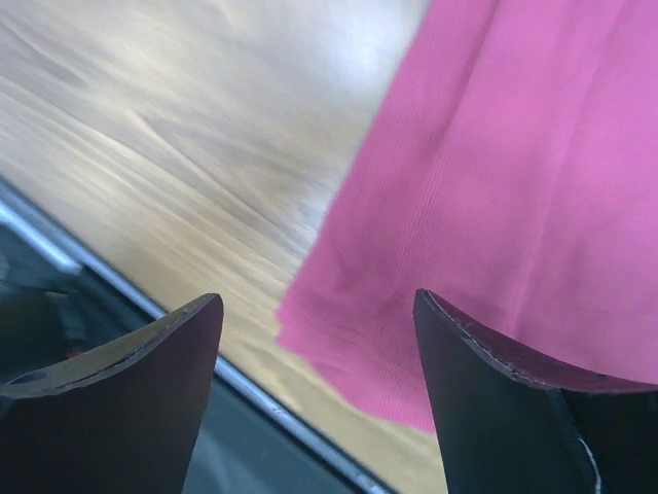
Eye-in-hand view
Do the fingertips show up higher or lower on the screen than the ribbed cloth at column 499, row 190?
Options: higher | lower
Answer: lower
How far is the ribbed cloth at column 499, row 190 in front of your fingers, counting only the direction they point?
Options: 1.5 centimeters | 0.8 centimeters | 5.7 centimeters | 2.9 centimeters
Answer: 5.7 centimeters
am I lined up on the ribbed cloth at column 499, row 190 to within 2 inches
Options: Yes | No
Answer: No
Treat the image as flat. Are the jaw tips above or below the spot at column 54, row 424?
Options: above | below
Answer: above
